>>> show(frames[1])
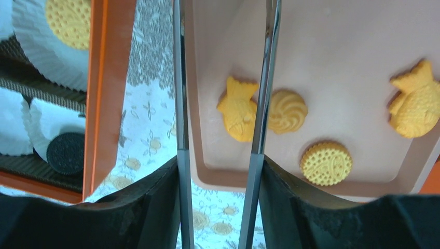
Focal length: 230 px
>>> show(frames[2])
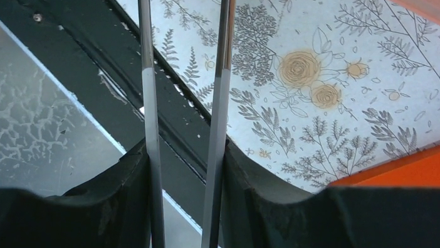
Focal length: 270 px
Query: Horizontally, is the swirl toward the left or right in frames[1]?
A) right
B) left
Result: A
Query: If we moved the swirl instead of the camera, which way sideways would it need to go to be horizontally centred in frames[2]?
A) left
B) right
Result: A
